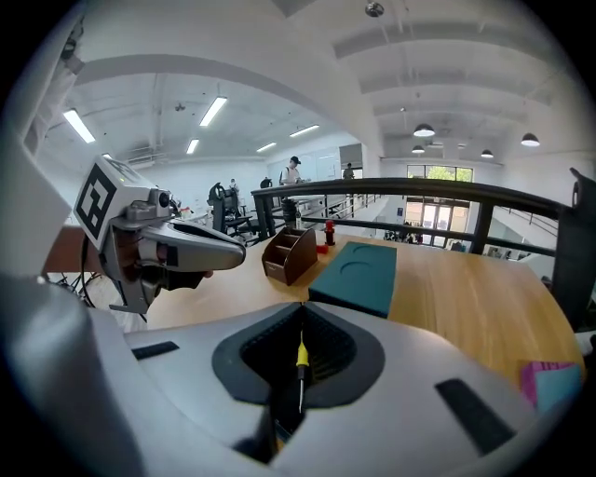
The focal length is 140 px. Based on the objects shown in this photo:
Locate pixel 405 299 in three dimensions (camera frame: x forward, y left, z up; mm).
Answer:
(266, -245, -156)

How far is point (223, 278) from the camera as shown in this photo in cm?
42.9

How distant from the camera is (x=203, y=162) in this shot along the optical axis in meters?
4.72

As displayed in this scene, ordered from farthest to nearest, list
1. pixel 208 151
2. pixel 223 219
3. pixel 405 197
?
pixel 405 197 → pixel 208 151 → pixel 223 219

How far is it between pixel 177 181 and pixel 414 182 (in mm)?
6694

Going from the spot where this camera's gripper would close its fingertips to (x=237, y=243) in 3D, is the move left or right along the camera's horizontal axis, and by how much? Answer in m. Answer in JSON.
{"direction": "left", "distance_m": 0.065}

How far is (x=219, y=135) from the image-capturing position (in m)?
4.11

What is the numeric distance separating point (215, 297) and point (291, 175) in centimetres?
297.2

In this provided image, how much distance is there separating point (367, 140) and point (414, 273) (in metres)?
4.69

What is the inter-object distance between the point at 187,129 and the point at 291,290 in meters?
5.83

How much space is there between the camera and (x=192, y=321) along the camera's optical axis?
25.2cm

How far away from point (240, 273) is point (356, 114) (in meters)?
4.10

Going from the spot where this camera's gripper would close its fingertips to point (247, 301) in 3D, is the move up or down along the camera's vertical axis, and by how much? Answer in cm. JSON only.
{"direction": "down", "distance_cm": 12.3}

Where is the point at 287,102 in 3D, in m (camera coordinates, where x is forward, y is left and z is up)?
(3.164, 0.407, 3.760)

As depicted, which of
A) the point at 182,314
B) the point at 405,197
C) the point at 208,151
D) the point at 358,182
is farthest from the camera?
the point at 405,197

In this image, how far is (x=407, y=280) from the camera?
1.056 ft

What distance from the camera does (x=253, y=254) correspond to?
58.7 centimetres

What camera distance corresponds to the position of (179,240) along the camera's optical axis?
10.4 centimetres

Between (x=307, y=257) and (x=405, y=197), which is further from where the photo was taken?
(x=405, y=197)

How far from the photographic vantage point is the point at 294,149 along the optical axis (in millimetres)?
5722

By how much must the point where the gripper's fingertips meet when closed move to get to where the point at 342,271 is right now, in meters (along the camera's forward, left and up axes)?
(0.193, -0.098, -0.033)

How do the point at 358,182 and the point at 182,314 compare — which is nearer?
the point at 182,314

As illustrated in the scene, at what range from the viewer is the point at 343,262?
33.4 cm

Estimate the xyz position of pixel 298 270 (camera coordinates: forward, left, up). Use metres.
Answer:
(0.403, 0.008, -0.111)

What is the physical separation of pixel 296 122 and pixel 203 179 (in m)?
4.30

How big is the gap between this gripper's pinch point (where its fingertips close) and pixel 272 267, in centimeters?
30.4

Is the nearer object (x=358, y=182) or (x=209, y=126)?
(x=358, y=182)
